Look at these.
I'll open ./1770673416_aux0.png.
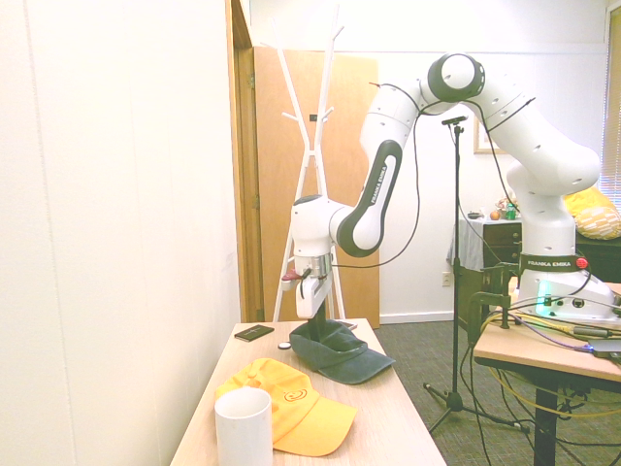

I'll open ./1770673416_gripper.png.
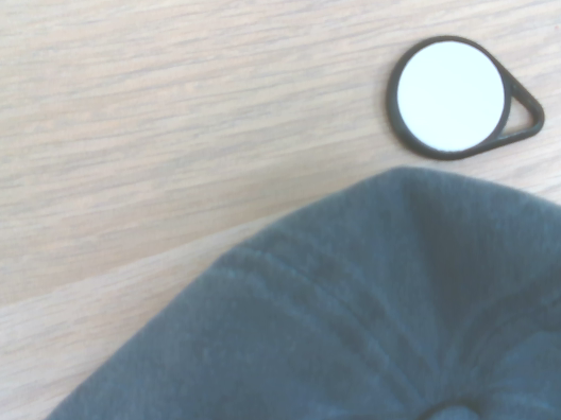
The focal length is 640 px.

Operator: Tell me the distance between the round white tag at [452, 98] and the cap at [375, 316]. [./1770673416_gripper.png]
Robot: 7.4 centimetres
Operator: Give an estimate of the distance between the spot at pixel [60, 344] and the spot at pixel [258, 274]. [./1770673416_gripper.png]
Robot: 7.2 centimetres
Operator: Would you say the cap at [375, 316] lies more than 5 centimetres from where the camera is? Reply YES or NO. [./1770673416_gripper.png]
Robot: YES
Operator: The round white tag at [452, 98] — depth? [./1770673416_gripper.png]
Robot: 17.5 centimetres
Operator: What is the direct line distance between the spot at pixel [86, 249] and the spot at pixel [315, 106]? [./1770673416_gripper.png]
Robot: 7.2 centimetres
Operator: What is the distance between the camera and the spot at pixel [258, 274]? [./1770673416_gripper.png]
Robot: 12.6 centimetres
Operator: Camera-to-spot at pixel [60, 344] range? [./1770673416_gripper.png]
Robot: 17.0 centimetres
